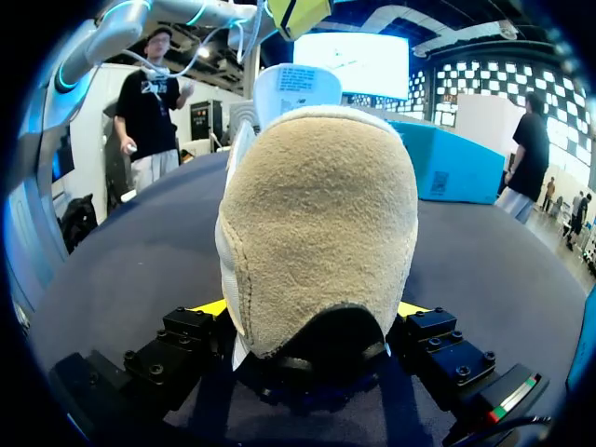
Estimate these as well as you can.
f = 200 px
> From where this photo was taken, how far away is the point at (244, 79)? Measure in metres. A rough figure will do.
4.49 metres
> Could you estimate how far the point at (254, 71) is from the camera? Measure in metres. A rough figure will do.
4.33 metres
> quick q: the point at (394, 168) under 0.1 metres from the cam? Reply YES or NO.
YES
> Find the distance between the point at (186, 151) and the camera. Measure in metres. A rough figure will do.
3.38 metres
> Compare the point at (169, 265) with the point at (217, 320): which one is closer to the camera?
The point at (217, 320)
> What depth would a depth sensor at the camera report for the point at (466, 282)? Measure in metres. A rough figure will do.
0.15 metres
